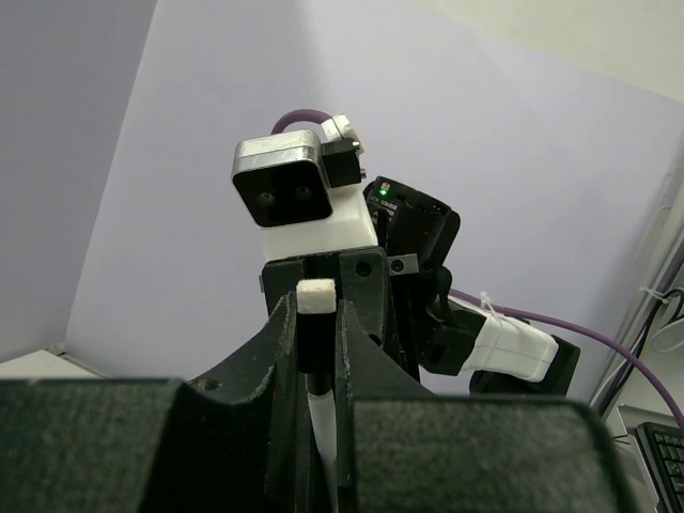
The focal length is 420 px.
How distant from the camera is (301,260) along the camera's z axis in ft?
0.643

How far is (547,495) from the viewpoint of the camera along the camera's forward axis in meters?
0.030

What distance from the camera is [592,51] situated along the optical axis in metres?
0.682

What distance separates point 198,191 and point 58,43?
0.316m

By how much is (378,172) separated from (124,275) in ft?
1.868

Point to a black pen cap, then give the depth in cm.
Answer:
[316, 342], 12.9 cm

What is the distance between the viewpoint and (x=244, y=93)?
0.789m

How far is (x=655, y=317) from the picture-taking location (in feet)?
2.174

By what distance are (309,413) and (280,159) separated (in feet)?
0.351

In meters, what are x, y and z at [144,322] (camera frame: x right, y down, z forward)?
(-0.413, 0.133, 0.878)

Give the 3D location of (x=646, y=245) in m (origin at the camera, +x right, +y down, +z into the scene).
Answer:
(0.516, -0.024, 0.699)

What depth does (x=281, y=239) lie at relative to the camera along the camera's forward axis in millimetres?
215

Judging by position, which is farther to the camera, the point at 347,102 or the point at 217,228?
the point at 217,228

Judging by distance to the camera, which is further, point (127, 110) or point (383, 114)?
point (127, 110)

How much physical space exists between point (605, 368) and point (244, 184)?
29.90 inches

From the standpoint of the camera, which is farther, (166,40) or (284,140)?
(166,40)

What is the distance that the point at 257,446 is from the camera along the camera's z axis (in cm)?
6.1

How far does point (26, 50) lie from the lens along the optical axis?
613 mm
